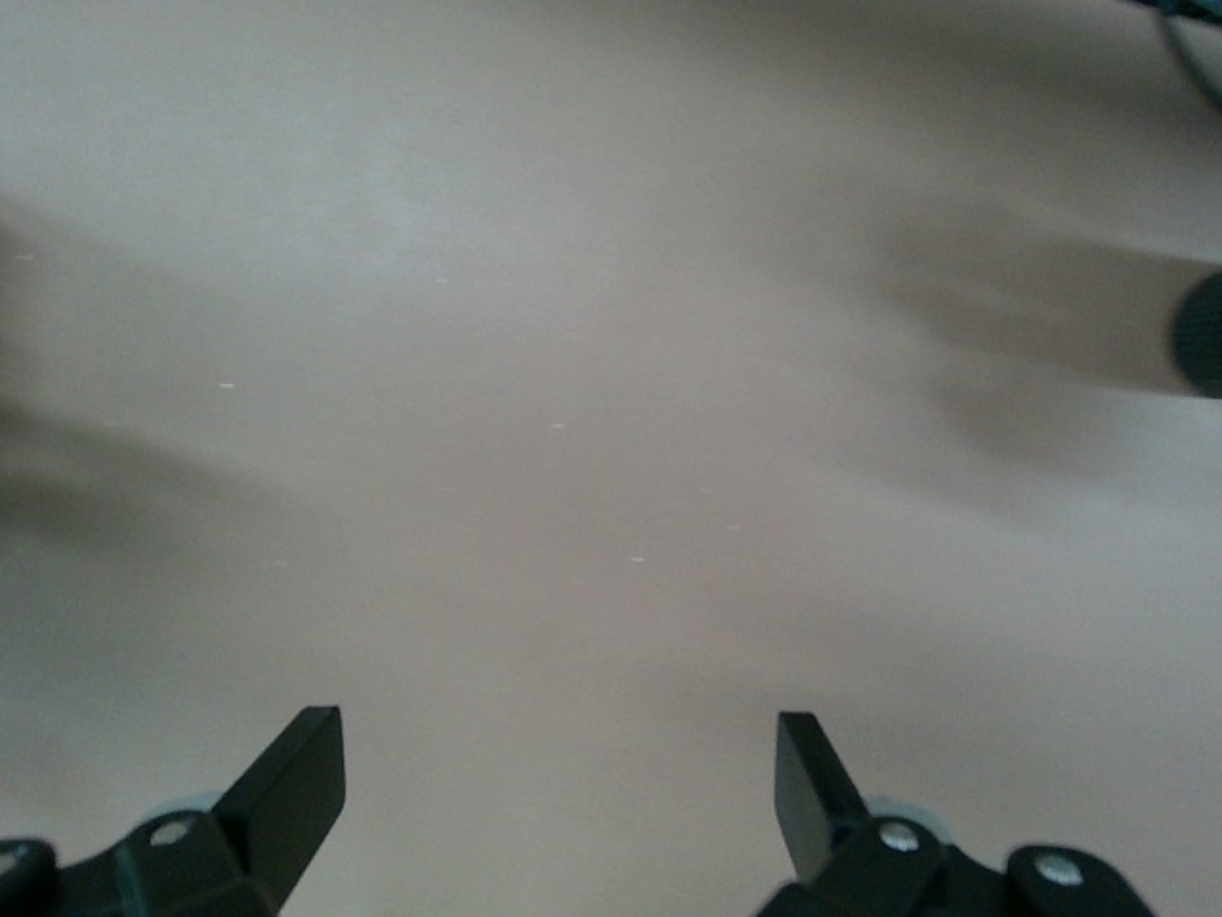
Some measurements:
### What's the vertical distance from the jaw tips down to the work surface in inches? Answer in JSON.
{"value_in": 16.1}

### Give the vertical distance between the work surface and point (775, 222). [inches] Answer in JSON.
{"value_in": 0.0}

